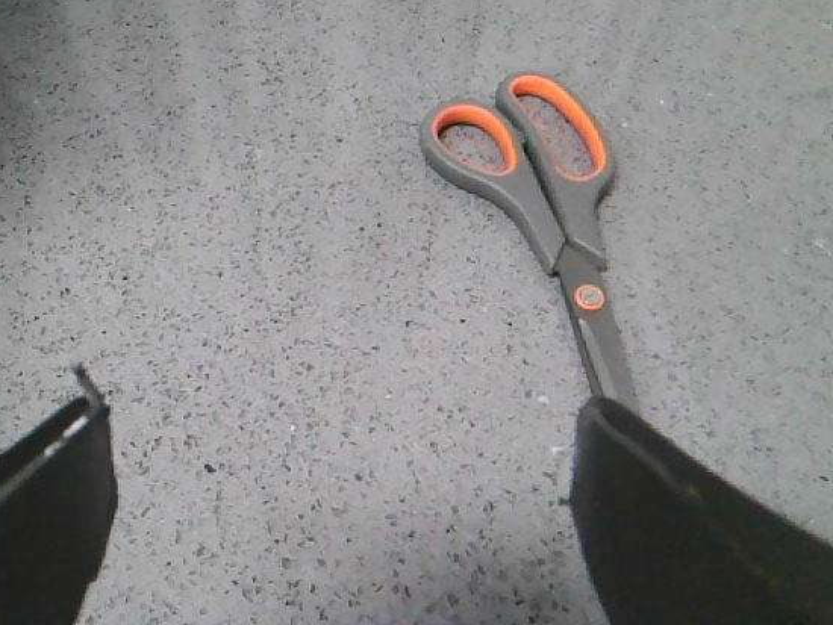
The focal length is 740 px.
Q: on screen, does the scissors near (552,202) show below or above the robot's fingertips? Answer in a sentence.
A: In the photo, the scissors near (552,202) is above the robot's fingertips.
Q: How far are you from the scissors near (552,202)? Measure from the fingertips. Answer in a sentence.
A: That's about 20.9 centimetres.
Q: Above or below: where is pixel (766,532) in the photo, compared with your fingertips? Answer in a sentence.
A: In the photo, pixel (766,532) is below the fingertips.
